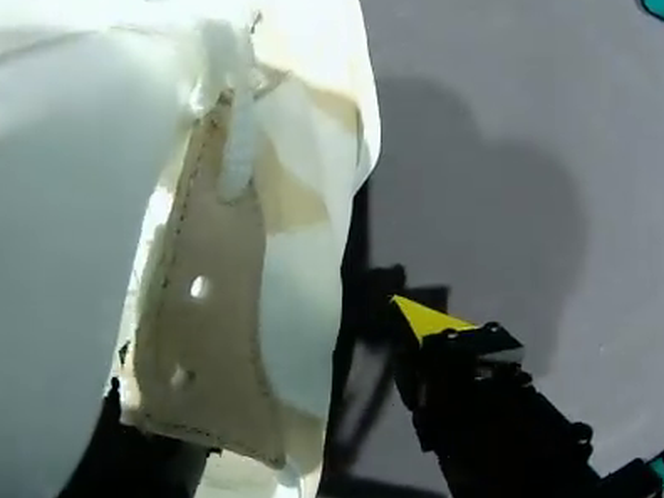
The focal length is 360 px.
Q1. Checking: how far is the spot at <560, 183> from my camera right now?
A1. Around 15.2 centimeters

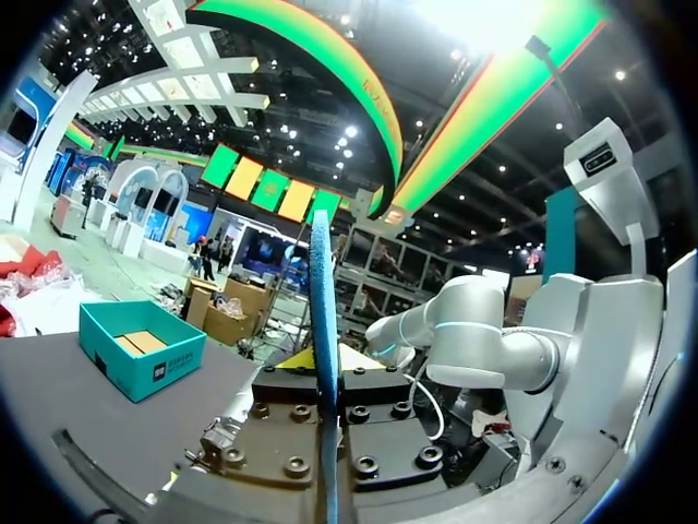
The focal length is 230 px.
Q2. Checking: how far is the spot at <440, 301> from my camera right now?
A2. Around 36.1 centimeters

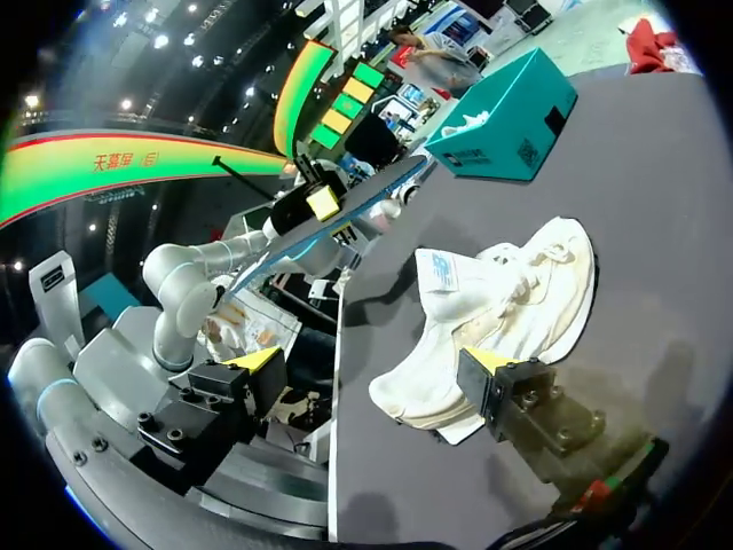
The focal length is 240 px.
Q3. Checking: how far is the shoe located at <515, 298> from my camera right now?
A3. Around 18.0 centimeters

